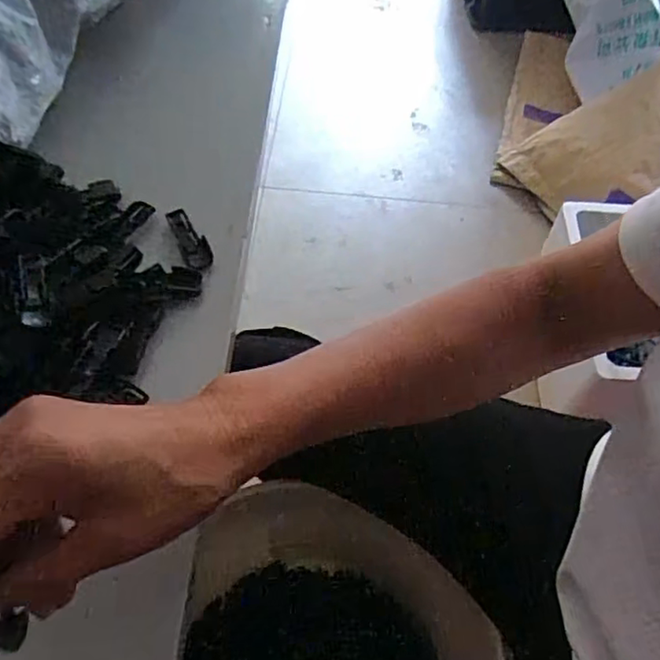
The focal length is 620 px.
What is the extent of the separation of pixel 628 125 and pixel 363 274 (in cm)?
59.7

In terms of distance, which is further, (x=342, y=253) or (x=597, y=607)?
(x=342, y=253)

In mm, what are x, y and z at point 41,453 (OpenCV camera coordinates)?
(-98, 42, 221)

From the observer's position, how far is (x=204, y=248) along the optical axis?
1.366ft

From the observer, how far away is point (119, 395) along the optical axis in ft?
1.165

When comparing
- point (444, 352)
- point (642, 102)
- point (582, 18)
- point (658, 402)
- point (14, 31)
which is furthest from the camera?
point (582, 18)

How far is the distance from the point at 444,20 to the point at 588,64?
611 mm

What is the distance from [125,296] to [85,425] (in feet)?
0.524

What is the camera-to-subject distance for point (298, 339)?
0.590m

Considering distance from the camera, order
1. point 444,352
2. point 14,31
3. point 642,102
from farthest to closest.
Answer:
1. point 642,102
2. point 14,31
3. point 444,352

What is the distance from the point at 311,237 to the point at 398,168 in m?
0.263

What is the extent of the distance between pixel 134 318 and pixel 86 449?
0.161 metres

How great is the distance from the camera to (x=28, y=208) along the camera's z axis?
400 mm

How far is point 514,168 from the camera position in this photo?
1269 millimetres

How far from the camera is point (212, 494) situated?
253 millimetres

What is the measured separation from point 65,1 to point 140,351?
0.287 meters

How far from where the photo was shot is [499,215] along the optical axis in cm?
122.9

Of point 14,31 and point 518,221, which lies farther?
point 518,221

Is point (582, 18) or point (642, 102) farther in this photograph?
point (582, 18)

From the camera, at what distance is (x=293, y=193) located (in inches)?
48.24

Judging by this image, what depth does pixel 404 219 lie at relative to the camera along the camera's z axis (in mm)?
1234

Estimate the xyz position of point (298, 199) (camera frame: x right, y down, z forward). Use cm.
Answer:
(-6.0, -25.6, 122.3)

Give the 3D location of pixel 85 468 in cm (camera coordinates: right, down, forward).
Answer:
(-8.6, 4.9, 22.8)
